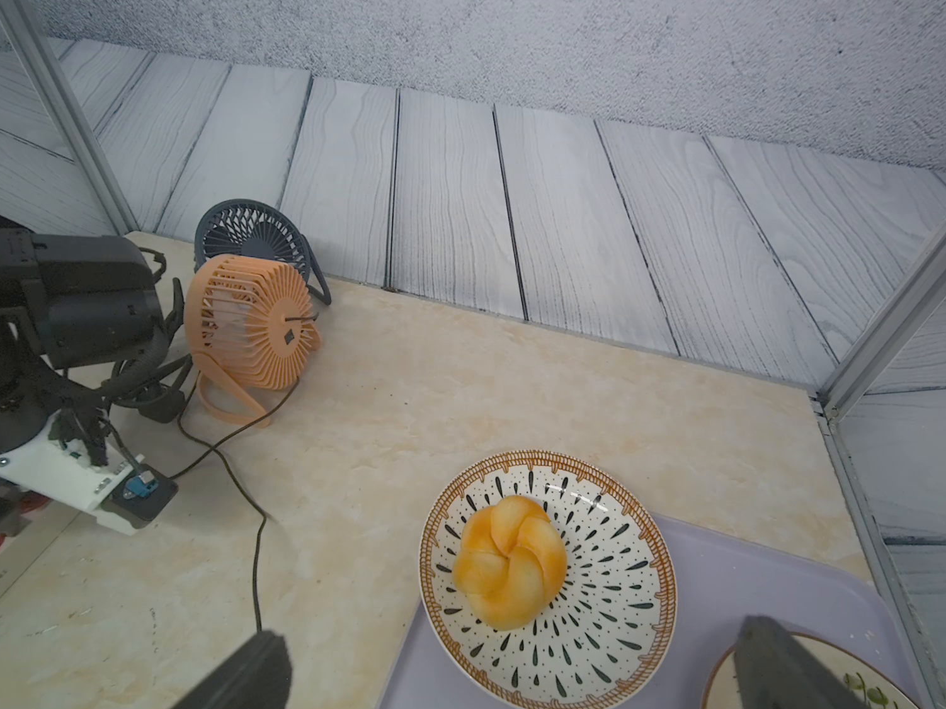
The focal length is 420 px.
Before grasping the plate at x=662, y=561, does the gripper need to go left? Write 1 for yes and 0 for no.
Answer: 0
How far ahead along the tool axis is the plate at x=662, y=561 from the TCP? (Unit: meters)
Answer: 0.186
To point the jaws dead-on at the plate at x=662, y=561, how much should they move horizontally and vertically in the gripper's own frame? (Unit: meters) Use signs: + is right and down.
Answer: (0.132, 0.173)
